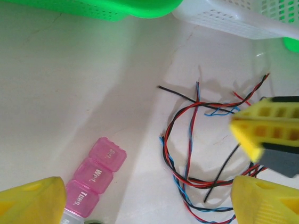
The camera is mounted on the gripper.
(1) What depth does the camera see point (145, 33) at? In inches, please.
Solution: 11.8
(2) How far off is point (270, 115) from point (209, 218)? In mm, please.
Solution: 227
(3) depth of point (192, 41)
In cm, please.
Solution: 33.9
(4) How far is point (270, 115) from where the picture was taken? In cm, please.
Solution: 17.8
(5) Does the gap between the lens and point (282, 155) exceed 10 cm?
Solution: Yes
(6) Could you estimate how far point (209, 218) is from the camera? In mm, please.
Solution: 334
